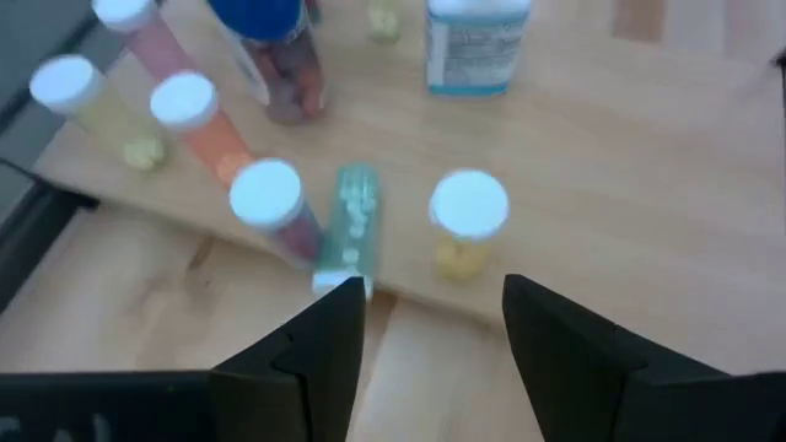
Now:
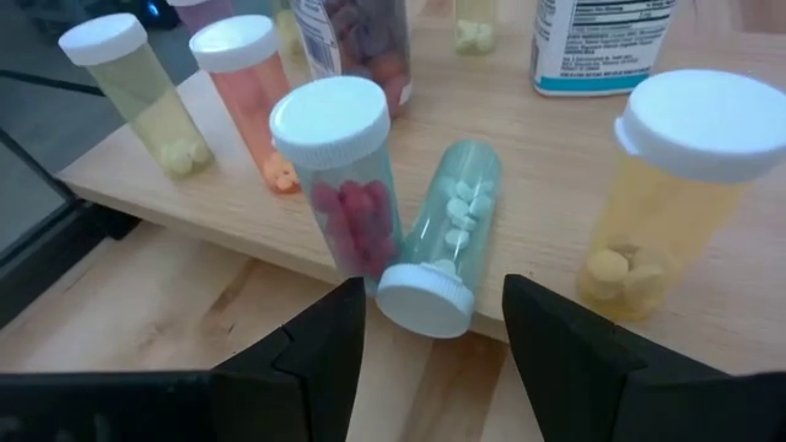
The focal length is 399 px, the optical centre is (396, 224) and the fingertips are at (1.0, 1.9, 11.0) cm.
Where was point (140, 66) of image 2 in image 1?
[103, 103]
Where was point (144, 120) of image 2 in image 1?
[107, 134]
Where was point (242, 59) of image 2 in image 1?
[194, 125]
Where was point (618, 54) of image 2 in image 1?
[482, 74]
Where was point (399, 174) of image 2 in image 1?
[320, 170]
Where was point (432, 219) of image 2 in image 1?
[340, 221]
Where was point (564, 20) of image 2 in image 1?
[441, 52]
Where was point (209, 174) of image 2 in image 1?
[168, 168]
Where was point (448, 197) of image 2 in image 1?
[347, 202]
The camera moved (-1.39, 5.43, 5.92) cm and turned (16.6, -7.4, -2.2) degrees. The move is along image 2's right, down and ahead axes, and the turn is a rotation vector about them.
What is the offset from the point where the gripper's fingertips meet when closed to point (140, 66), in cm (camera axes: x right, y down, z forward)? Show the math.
In image 1: (103, 103)
Lens distortion: small
Corrected for the turn = (103, 103) rotated by (-16.6, 7.4, 2.2) degrees = (189, 218)
Disparity in y = 218 - 66 = 152 px
Pixels from centre = 218 - 224 = -6 px
Depth = (focal length × move down - pixels from centre × move ahead) / disparity = (399 × 5.43 - (-6) × 5.92) / 152 = (2166.57 - (-35.52)) / 152 = 2202.09 / 152 = 14.5 cm
Right of the camera = (x - centre x) × depth / focal length = (140 - 396) × 14.5 / 399 = -9.3 cm
Down from the camera = (y - centre y) × depth / focal length = (66 - 224) × 14.5 / 399 = -5.7 cm
Offset = (right, down, depth) - fingertips = (-9.3, -5.7, 14.5) - (1.0, 1.9, 11.0) = (-10.3, -7.6, 3.5) cm
Between the fingers? no
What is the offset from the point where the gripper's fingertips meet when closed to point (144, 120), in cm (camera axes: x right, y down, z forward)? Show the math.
In image 1: (107, 134)
Lens distortion: small
Corrected for the turn = (107, 134) rotated by (-16.6, 7.4, 2.2) degrees = (186, 245)
Disparity in y = 245 - 120 = 125 px
Pixels from centre = 245 - 224 = 21 px
Depth = (focal length × move down - pixels from centre × move ahead) / disparity = (399 × 5.43 - 21 × 5.92) / 125 = (2166.57 - 124.32) / 125 = 2042.25 / 125 = 16.3 cm
Right of the camera = (x - centre x) × depth / focal length = (144 - 396) × 16.3 / 399 = -10.3 cm
Down from the camera = (y - centre y) × depth / focal length = (120 - 224) × 16.3 / 399 = -4.2 cm
Offset = (right, down, depth) - fingertips = (-10.3, -4.2, 16.3) - (1.0, 1.9, 11.0) = (-11.3, -6.1, 5.3) cm
Between the fingers? no
